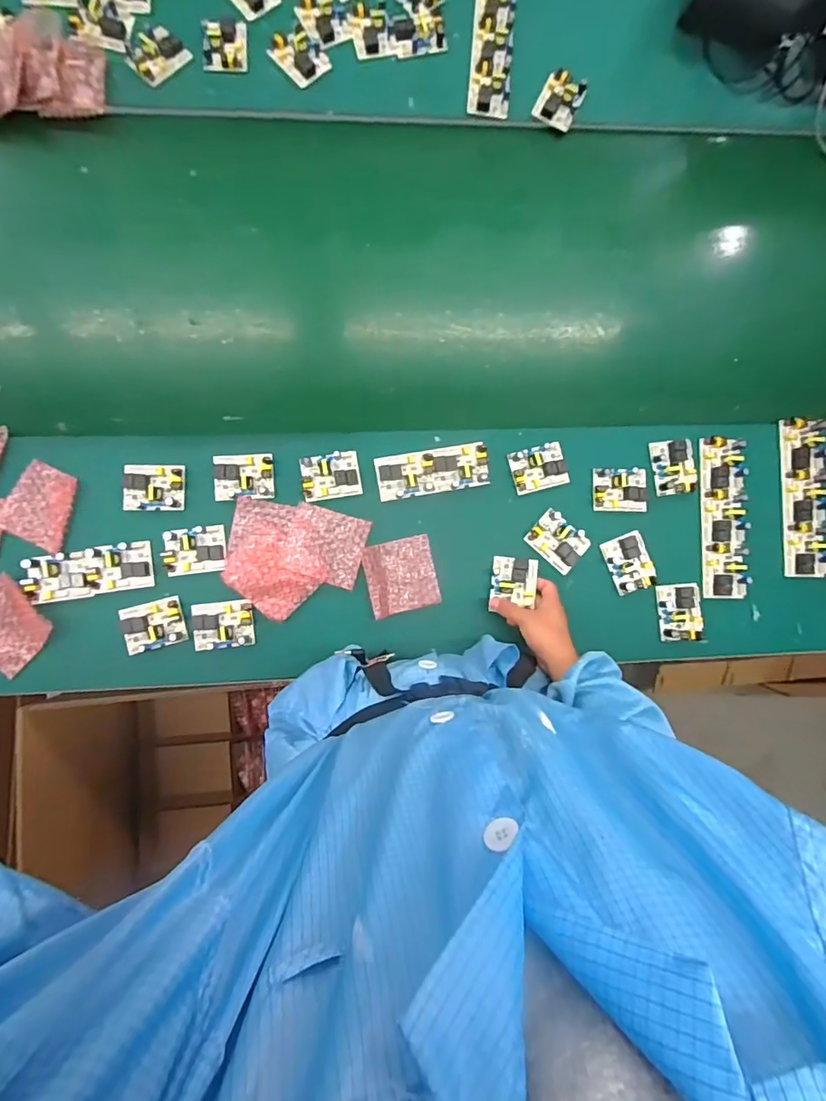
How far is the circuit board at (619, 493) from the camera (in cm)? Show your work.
Opposite edges: (591, 490), (647, 490)
Physical size ≈ 8.2 cm
Apparent size = 647 − 591 = 56 px
Focal length ≈ 510 px
Distance from the camera = focal length × physical size / apparent size = 510 × 8.2 / 56 = 74.7 cm
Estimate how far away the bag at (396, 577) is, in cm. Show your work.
Opposite edges: (393, 540), (409, 612)
Physical size ≈ 10.3 cm
Apparent size = √((409 − 393)² + (612 − 540)²) = 74 px
Distance from the camera = focal length × physical size / apparent size = 510 × 10.3 / 74 = 71.0 cm
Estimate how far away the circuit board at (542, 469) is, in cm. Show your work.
Opposite edges: (511, 476), (565, 461)
Physical size ≈ 8.2 cm
Apparent size = √((565 − 511)² + (476 − 461)²) = 56 px
Distance from the camera = focal length × physical size / apparent size = 510 × 8.2 / 56 = 74.7 cm
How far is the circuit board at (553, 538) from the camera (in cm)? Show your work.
Opposite edges: (536, 521), (580, 559)
Physical size ≈ 8.3 cm
Apparent size = √((580 − 536)² + (559 − 521)²) = 58 px
Distance from the camera = focal length × physical size / apparent size = 510 × 8.3 / 58 = 73.0 cm
